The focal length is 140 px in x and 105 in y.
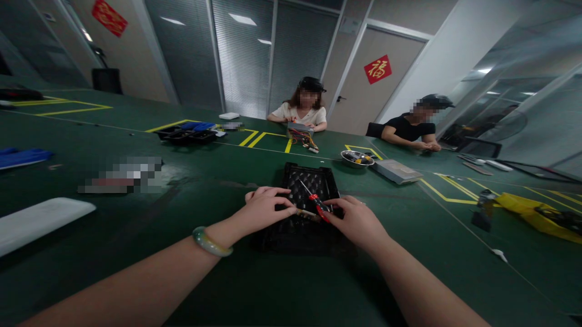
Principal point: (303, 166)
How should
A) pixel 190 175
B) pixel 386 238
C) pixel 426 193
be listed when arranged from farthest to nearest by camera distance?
pixel 426 193 > pixel 190 175 > pixel 386 238

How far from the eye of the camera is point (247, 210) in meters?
0.273

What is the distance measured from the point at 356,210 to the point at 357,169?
408mm

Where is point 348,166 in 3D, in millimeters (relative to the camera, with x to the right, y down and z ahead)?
(209, 1, 663)

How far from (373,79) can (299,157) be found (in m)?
3.033

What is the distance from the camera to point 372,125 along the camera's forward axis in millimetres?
1754

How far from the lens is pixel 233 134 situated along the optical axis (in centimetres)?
79.5

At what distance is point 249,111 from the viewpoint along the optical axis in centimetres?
327.0

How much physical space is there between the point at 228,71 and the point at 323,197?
143.10 inches

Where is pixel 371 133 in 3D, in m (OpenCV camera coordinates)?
(0.817, -0.534, 1.700)

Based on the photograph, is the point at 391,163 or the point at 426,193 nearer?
the point at 426,193

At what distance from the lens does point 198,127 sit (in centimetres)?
65.4

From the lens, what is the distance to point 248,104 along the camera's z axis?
3201 mm

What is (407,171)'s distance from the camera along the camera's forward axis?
0.644 m

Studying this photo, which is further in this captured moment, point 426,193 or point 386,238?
point 426,193

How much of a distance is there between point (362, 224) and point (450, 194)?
638 mm

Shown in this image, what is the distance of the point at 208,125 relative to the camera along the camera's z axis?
692 mm

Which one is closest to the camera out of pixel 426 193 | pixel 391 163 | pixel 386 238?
pixel 386 238

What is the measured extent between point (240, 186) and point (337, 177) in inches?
14.04

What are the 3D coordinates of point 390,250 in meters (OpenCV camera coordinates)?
(0.139, 0.180, 0.227)

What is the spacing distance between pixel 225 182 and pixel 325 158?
45.4 centimetres

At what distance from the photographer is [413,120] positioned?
1.318 m
